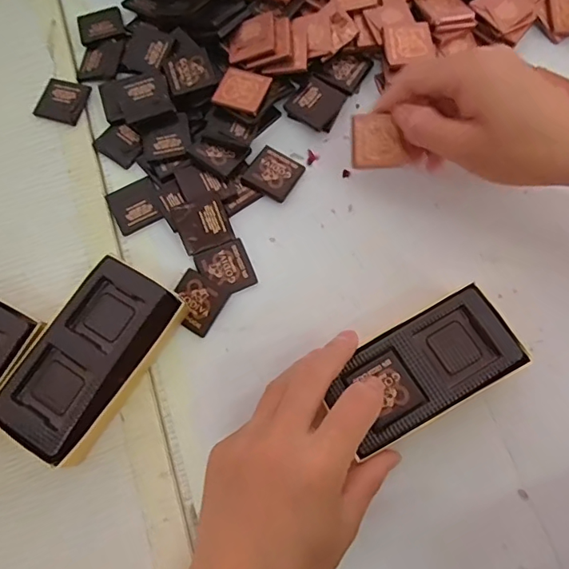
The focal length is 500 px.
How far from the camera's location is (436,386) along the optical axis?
0.28m

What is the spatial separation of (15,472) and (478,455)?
277mm

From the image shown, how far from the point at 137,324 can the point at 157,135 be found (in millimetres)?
144

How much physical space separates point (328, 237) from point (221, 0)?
0.22m

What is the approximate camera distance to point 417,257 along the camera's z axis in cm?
33.2

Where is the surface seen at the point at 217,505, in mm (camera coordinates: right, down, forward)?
(-31, 103, 233)

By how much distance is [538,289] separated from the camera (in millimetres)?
322

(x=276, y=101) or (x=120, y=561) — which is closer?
(x=120, y=561)

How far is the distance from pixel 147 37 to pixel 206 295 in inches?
8.37

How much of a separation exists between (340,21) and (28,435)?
0.34 metres

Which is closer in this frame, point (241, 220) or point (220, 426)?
point (220, 426)

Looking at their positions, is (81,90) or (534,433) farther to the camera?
(81,90)

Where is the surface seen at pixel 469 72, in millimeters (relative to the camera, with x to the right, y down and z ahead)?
(98, -113, 265)

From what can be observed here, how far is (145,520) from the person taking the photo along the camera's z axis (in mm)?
290

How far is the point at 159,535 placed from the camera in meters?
0.29

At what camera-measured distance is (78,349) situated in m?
0.29

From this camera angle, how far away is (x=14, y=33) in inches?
15.78

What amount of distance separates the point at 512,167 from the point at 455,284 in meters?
0.08

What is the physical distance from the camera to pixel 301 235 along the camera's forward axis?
341mm

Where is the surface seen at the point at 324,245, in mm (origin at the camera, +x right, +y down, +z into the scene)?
(27, -26, 337)

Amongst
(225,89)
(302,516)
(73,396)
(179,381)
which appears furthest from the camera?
(225,89)

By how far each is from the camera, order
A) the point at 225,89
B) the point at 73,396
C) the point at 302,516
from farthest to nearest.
the point at 225,89 > the point at 73,396 > the point at 302,516

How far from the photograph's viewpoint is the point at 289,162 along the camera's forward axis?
0.35m
